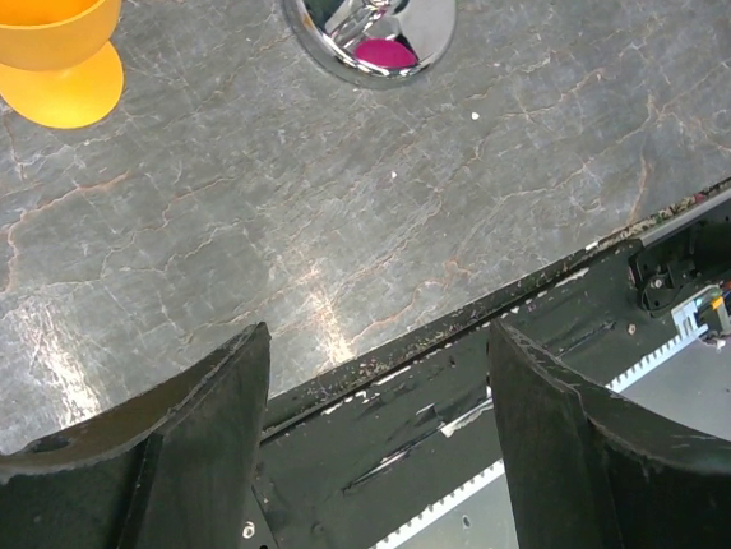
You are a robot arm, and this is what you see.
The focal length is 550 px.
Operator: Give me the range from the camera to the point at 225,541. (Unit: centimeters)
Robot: About 10.7 centimeters from the camera.
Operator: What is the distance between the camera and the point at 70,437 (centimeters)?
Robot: About 7.9 centimeters.
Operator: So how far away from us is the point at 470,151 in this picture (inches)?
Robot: Around 18.8 inches.
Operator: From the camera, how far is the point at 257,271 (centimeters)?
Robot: The point at 257,271 sits about 40.6 centimeters away.
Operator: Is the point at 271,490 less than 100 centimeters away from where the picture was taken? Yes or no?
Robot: Yes
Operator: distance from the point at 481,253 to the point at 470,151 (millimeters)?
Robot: The distance is about 90 millimeters.
